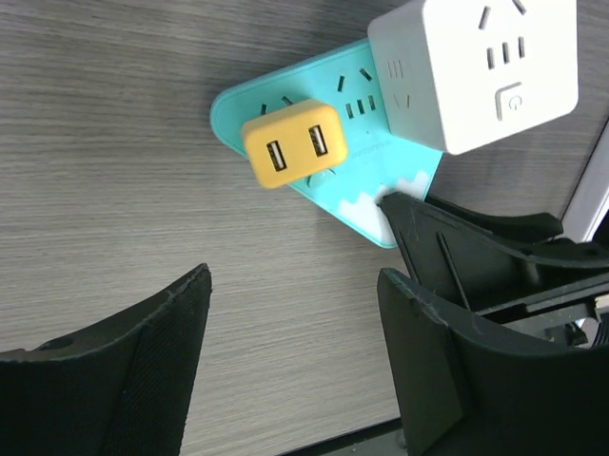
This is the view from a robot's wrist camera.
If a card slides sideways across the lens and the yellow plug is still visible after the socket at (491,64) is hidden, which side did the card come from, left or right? right
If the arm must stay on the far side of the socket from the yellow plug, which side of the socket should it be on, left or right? right
